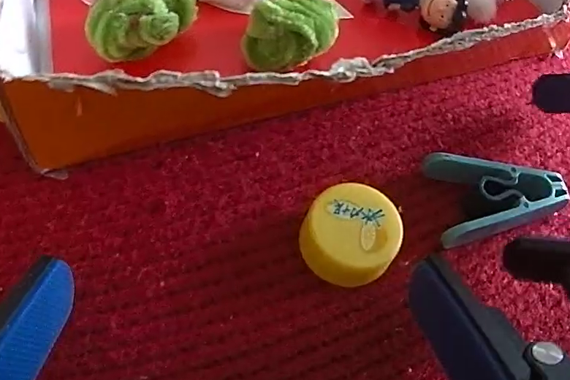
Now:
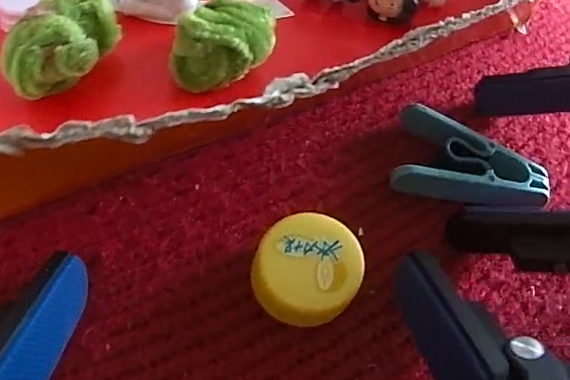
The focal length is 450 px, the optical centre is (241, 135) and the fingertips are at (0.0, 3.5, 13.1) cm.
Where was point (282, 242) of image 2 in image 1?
[332, 205]
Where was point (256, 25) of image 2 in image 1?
[324, 17]
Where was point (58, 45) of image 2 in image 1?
[142, 15]
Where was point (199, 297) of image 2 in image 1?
[250, 249]
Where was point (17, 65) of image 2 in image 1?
[102, 28]
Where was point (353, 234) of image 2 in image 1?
[394, 207]
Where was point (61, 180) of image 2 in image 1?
[136, 131]
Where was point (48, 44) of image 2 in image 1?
[134, 13]
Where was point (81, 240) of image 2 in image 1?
[146, 189]
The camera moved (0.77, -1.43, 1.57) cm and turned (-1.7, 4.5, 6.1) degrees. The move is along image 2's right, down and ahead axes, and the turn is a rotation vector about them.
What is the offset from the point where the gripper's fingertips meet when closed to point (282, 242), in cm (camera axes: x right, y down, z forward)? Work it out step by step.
In image 1: (332, 205)
Lens distortion: small
With the camera's turn undone = (332, 205) rotated by (1.7, -4.5, -6.1) degrees = (302, 183)
Disparity in y = 183 − 242 = -59 px
Pixels from centre = 183 − 135 = 48 px
Depth = (focal length × move down − pixels from centre × move ahead) ÷ disparity = (450 × (-1.43) − 48 × 1.57) ÷ (-59) = (-643.5 − 75.36) ÷ (-59) = -718.86 ÷ (-59) = 12.2 cm
Right of the camera = (x − centre x) × depth ÷ focal length = (282 − 241) × 12.2 ÷ 450 = 1.1 cm
Down from the camera = (y − centre y) × depth ÷ focal length = (242 − 135) × 12.2 ÷ 450 = 2.9 cm
Offset = (right, down, depth) − fingertips = (1.1, 2.9, 12.2) − (0.0, 3.5, 13.1) = (1.1, -0.6, -0.9) cm
Between the fingers? yes
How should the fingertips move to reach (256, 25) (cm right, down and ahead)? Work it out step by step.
In image 1: (324, 17)
Lens distortion: too large to triangulate
Depth by eye ≈ 14.0 cm
Right of the camera = (x − centre x) × depth ÷ focal length = (256 − 241) × 14.0 ÷ 450 = 0.5 cm
Down from the camera = (y − centre y) × depth ÷ focal length = (25 − 135) × 14.0 ÷ 450 = -3.4 cm
Offset = (right, down, depth) − fingertips = (0.5, -3.4, 14.0) − (0.0, 3.5, 13.1) = (0.5, -6.9, 0.9) cm
Between the fingers? no
